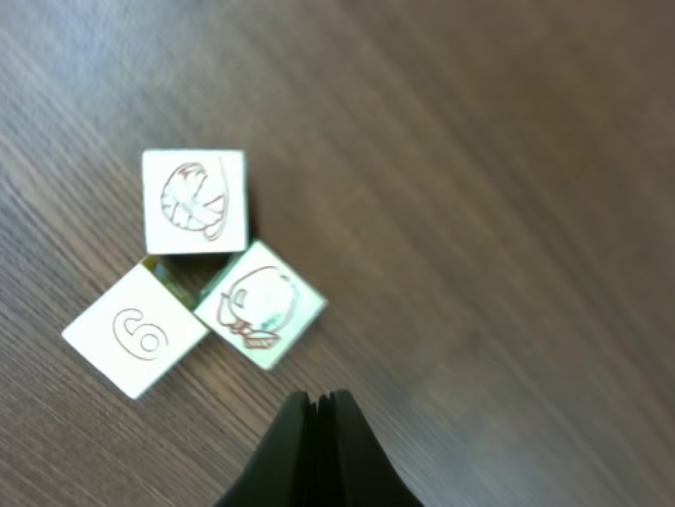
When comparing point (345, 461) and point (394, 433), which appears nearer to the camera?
point (345, 461)

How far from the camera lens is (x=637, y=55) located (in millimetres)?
206

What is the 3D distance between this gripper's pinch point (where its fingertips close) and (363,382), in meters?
0.09

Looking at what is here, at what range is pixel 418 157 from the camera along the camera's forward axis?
0.596 ft

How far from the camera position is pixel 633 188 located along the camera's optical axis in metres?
0.21

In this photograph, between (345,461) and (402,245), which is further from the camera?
(402,245)

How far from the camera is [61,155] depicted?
0.15 metres

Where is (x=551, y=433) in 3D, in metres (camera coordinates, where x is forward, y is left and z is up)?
(0.209, -0.098, -0.082)

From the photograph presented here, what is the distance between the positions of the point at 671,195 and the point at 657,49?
6.6cm

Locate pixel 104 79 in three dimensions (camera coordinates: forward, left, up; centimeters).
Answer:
(15.0, 7.8, 5.8)

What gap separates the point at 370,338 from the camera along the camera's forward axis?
182 mm

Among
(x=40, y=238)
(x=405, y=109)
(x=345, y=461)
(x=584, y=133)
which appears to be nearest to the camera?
(x=345, y=461)

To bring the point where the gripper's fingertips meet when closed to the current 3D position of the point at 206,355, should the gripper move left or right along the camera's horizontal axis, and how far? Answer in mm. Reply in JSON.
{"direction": "left", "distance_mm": 44}

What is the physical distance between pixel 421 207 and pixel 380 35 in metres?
0.07

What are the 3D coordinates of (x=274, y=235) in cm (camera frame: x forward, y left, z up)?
(16.9, 2.3, 0.6)

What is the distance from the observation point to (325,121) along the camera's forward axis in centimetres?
17.1

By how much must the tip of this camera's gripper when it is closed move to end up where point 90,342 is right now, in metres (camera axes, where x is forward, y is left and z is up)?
(0.033, 0.067, 0.008)

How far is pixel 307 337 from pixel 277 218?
0.153ft

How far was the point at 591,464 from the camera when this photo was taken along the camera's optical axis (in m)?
0.22

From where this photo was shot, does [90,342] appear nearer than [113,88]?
Yes

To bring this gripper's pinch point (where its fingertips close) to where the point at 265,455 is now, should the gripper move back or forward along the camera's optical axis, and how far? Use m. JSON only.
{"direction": "back", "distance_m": 0.029}

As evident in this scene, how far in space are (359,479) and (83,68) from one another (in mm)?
154

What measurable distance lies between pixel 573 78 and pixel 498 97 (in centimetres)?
3.8

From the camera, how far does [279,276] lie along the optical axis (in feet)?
0.46

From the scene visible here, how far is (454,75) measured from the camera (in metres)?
0.18

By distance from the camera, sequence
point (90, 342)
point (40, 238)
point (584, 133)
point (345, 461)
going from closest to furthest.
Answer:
point (345, 461) → point (90, 342) → point (40, 238) → point (584, 133)

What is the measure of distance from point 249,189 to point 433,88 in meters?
0.08
